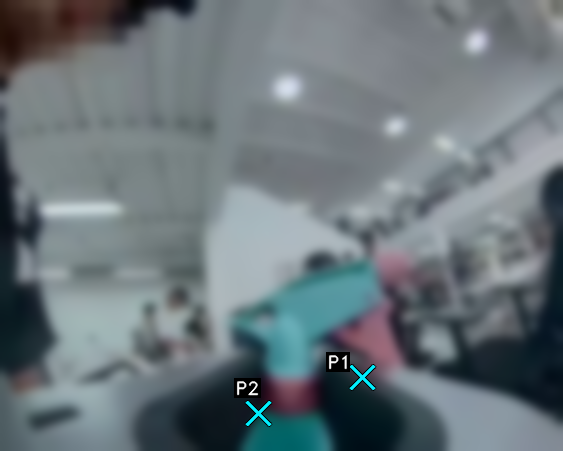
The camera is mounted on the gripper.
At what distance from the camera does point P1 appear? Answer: 5.5 cm.
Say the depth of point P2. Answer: 7.0 cm.
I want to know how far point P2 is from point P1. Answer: 4.9 cm.
